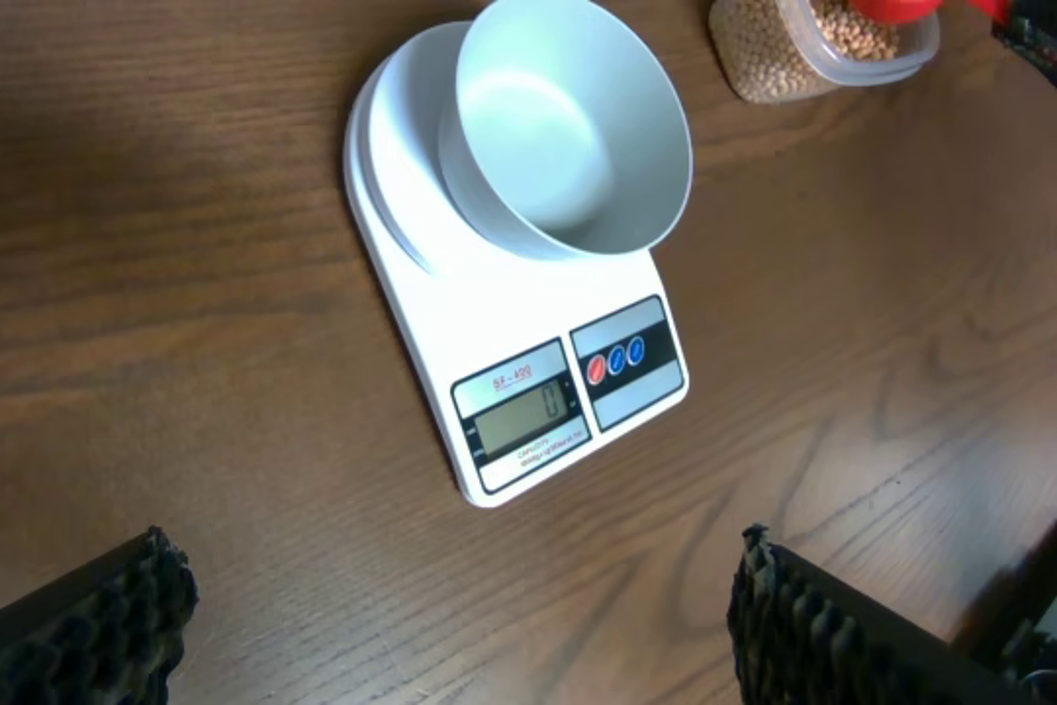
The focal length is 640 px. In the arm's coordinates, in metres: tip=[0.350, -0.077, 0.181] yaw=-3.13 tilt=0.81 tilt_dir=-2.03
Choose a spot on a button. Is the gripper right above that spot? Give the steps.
Button: at (599, 361)
Spot straight below the gripper: (261, 533)
Offset right in the picture ≈ 0.160 m
Offset up in the picture ≈ 0.087 m
Picture right, in the arm's axes = (cos(yaw), sin(yaw)) = (cos(-3.13), sin(-3.13)) = (-1.000, -0.012)
Picture up, in the arm's axes = (-sin(yaw), cos(yaw)) = (0.012, -1.000)
Move = offset right · picture right + offset up · picture up = 0.160 · (-1.000, -0.012) + 0.087 · (0.012, -1.000) = (-0.159, -0.089) m
New position = tip + move = (0.350, -0.077) + (-0.159, -0.089) = (0.191, -0.166) m
Distance to move = √((-0.159)² + (-0.089)²) = 0.182 m
Lined up (within 0.02 m)? 0.182 ≥ 0.02, so no
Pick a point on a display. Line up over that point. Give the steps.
Display: at (533, 410)
Spot straight below the gripper: (261, 533)
Offset right in the picture ≈ 0.120 m
Offset up in the picture ≈ 0.059 m
Picture right, in the arm's axes = (cos(yaw), sin(yaw)) = (cos(-3.13), sin(-3.13)) = (-1.000, -0.012)
Picture up, in the arm's axes = (-sin(yaw), cos(yaw)) = (0.012, -1.000)
Move = offset right · picture right + offset up · picture up = 0.120 · (-1.000, -0.012) + 0.059 · (0.012, -1.000) = (-0.119, -0.060) m
New position = tip + move = (0.350, -0.077) + (-0.119, -0.060) = (0.231, -0.137) m
Distance to move = √((-0.119)² + (-0.060)²) = 0.133 m
Lined up before moving (within 0.02 m)? 0.133 ≥ 0.02, so no
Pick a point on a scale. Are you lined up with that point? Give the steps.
Scale: at (543, 341)
Spot straight below the gripper: (261, 533)
Offset right in the picture ≈ 0.123 m
Offset up in the picture ≈ 0.093 m
Picture right, in the arm's axes = (cos(yaw), sin(yaw)) = (cos(-3.13), sin(-3.13)) = (-1.000, -0.012)
Picture up, in the arm's axes = (-sin(yaw), cos(yaw)) = (0.012, -1.000)
Move = offset right · picture right + offset up · picture up = 0.123 · (-1.000, -0.012) + 0.093 · (0.012, -1.000) = (-0.122, -0.094) m
New position = tip + move = (0.350, -0.077) + (-0.122, -0.094) = (0.228, -0.171) m
Distance to move = √((-0.122)² + (-0.094)²) = 0.154 m
Lined up (within 0.02 m)? 0.154 ≥ 0.02, so no
